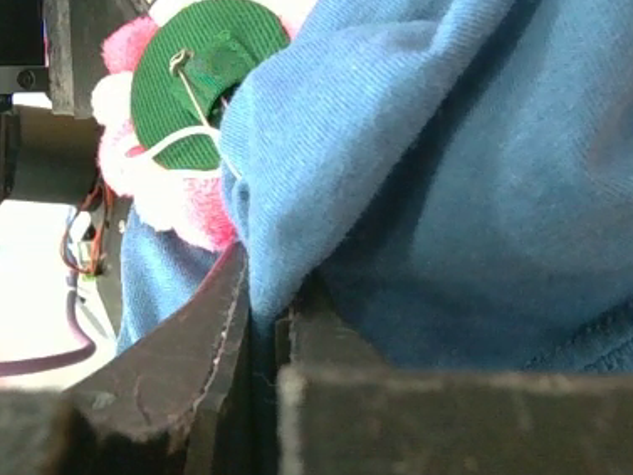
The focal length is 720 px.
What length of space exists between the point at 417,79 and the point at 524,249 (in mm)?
31

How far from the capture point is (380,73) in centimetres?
10.4

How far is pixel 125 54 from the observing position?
0.558 ft

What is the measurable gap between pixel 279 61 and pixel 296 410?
0.093 meters

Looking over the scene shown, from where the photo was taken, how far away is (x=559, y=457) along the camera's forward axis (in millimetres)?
33

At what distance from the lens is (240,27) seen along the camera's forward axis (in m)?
0.150

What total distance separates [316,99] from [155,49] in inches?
2.50

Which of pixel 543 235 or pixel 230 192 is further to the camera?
pixel 230 192

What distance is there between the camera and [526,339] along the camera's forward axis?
0.413ft

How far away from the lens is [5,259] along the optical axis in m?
0.723

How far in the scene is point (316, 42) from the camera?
0.388 feet

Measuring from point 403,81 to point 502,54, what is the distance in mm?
18

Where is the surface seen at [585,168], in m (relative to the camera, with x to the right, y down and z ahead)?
(0.039, -0.010, 0.104)

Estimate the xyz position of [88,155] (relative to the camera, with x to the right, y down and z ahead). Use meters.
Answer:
(-0.146, -0.053, 0.455)

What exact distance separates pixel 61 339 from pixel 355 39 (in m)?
0.499

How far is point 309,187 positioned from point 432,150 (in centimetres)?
2.3

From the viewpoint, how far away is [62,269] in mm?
562

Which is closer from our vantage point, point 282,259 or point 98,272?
point 282,259

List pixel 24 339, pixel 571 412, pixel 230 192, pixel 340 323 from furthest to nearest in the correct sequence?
pixel 24 339 → pixel 230 192 → pixel 340 323 → pixel 571 412

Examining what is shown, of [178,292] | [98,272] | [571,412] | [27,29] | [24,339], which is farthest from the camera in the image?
[24,339]

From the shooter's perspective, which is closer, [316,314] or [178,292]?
[316,314]

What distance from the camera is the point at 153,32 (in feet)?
0.541

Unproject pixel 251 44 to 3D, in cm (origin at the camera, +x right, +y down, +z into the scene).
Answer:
(-1.4, -4.1, 14.9)
